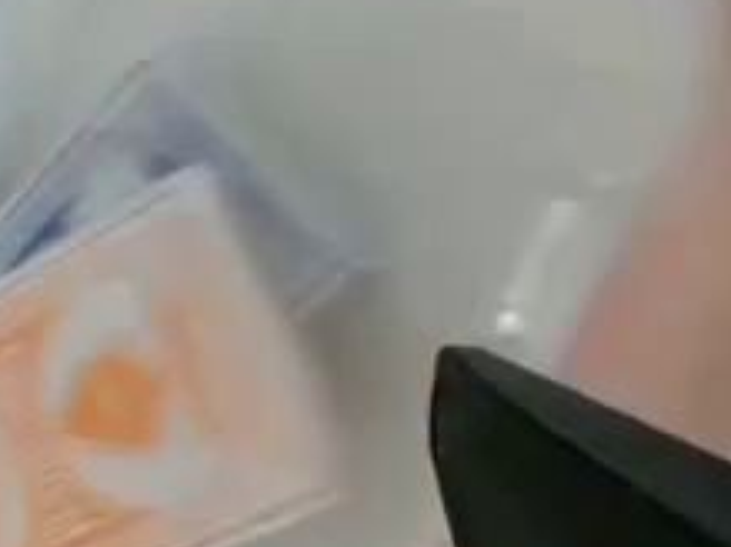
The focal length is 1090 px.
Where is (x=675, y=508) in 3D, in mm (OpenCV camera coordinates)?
(20, 15, 79)

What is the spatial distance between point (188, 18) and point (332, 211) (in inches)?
2.06

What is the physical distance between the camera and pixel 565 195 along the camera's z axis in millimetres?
220

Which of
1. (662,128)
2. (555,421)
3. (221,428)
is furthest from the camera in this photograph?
(662,128)

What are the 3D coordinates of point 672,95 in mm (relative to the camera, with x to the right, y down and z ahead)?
(54, -33, 218)

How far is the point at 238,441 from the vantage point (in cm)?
19.2

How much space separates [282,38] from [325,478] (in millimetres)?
92

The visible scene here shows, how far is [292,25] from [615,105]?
0.06m

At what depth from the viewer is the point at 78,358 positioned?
201 millimetres

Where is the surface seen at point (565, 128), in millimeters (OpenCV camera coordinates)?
(36, -28, 221)

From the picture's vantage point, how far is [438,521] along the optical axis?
0.727ft

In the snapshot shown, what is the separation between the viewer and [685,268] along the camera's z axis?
217 mm

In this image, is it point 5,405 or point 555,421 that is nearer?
point 555,421

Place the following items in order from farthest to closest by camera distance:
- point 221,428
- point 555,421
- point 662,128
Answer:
point 662,128
point 221,428
point 555,421

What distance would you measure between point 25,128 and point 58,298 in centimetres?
5.1

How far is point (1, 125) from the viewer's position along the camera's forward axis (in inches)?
9.11

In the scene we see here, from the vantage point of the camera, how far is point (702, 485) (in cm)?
8.4

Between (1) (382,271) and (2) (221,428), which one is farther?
(1) (382,271)

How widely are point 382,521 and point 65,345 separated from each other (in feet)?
0.24

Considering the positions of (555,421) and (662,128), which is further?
(662,128)

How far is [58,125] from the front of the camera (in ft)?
0.76

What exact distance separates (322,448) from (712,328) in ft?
0.25

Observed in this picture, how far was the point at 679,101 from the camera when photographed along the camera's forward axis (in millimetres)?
218
